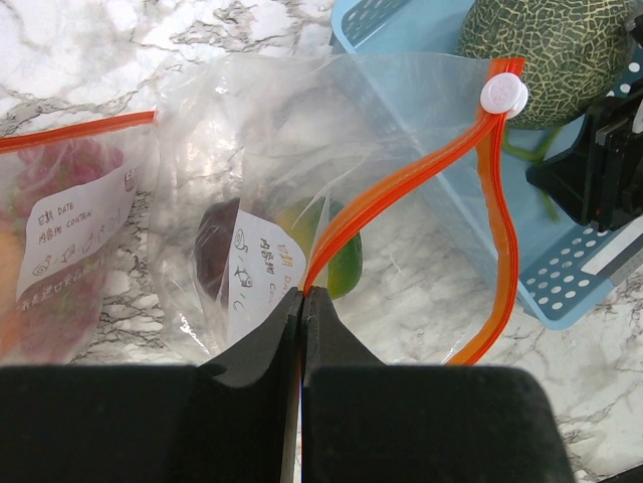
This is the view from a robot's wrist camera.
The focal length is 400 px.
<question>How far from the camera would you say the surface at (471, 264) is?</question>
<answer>38.0 cm</answer>
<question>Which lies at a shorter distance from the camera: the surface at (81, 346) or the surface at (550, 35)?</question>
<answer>the surface at (550, 35)</answer>
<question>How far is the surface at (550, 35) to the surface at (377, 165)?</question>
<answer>15.2 cm</answer>
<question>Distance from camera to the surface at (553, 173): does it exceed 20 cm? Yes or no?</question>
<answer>yes</answer>
